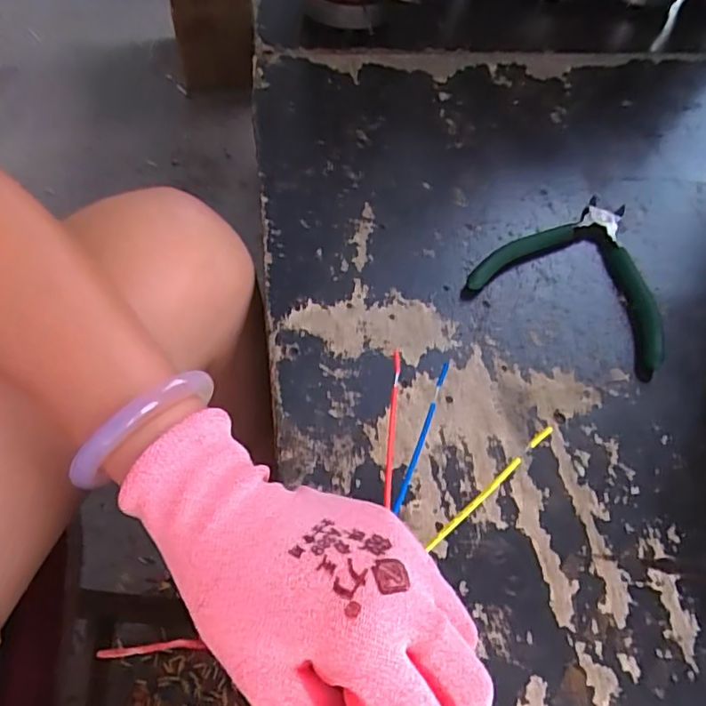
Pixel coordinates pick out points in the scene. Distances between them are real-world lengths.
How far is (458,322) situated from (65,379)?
23.5 cm

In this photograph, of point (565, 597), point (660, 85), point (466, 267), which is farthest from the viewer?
point (660, 85)

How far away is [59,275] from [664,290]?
385 mm

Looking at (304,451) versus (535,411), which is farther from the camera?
(535,411)

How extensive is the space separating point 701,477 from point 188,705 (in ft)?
2.201

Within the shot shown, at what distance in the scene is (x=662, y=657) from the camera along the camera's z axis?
0.913ft

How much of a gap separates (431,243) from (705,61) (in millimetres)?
406

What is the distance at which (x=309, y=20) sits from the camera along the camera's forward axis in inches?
23.07

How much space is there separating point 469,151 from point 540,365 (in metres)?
0.214

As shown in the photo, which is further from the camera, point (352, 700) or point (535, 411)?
point (535, 411)

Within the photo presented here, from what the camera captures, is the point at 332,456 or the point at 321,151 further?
the point at 321,151

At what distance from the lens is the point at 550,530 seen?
0.308 m

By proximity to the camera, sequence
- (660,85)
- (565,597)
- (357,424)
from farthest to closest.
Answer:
(660,85)
(357,424)
(565,597)

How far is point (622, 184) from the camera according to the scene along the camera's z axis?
468 millimetres

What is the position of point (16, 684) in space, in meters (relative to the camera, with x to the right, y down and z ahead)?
(-0.236, 0.233, 0.411)

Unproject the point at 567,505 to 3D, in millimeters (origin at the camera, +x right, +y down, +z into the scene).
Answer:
(117, 83, 318)

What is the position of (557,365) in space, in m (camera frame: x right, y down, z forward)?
(0.129, 0.008, 0.369)

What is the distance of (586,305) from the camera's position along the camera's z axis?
40.0cm

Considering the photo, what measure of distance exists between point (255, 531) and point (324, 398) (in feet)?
0.442

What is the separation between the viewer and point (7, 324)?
10.05 inches

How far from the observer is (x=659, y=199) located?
1.539 feet

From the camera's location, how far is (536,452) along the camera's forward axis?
13.00 inches

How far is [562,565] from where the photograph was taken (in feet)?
0.976
